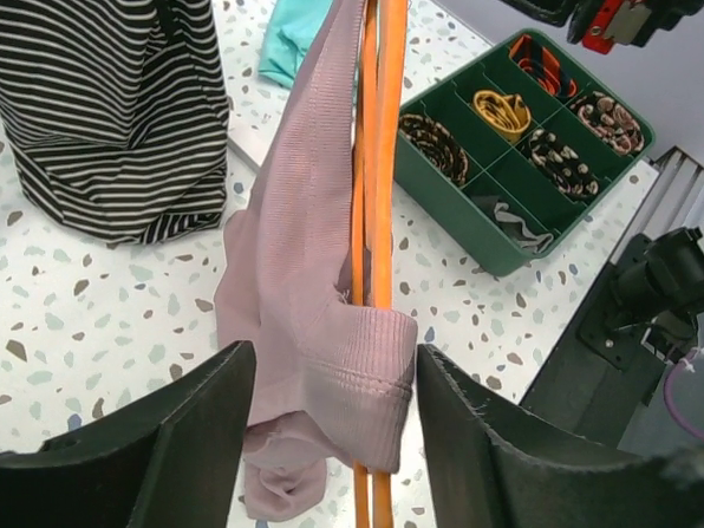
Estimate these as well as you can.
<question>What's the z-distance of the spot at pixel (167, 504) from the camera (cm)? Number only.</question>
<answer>7.8</answer>
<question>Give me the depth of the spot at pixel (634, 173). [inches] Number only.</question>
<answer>26.9</answer>
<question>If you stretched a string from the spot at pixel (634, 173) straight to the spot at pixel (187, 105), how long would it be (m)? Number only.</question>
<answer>0.630</answer>
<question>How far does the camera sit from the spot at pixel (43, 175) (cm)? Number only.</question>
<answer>46.7</answer>
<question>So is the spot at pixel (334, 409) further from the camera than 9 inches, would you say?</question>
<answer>no</answer>
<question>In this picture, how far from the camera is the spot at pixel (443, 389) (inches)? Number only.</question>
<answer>4.1</answer>
